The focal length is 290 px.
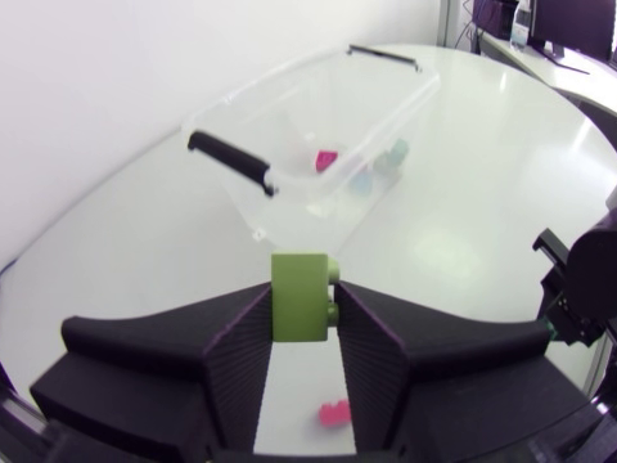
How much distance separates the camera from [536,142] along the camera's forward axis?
0.479m

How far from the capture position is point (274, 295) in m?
0.100

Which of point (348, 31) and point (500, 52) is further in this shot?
point (500, 52)

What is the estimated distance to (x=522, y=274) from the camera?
0.320 metres

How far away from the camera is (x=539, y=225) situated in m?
0.360

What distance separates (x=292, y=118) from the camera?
0.396m

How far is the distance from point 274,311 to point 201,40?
2.079ft

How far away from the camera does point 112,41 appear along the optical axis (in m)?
0.365

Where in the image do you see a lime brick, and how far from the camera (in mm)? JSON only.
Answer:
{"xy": [297, 286], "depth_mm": 101}

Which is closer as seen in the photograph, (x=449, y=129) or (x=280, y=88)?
(x=280, y=88)

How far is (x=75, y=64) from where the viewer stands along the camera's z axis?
336mm

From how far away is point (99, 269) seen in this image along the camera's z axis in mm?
385

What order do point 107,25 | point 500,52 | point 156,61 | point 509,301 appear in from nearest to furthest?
point 509,301 < point 107,25 < point 156,61 < point 500,52

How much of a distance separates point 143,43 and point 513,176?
2.449ft

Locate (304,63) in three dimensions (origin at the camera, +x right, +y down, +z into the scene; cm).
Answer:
(-0.6, -23.6, 36.3)

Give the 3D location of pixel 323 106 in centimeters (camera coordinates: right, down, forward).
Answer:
(2.4, -20.0, 43.5)

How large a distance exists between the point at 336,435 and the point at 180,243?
328mm

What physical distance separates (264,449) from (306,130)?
0.430 meters
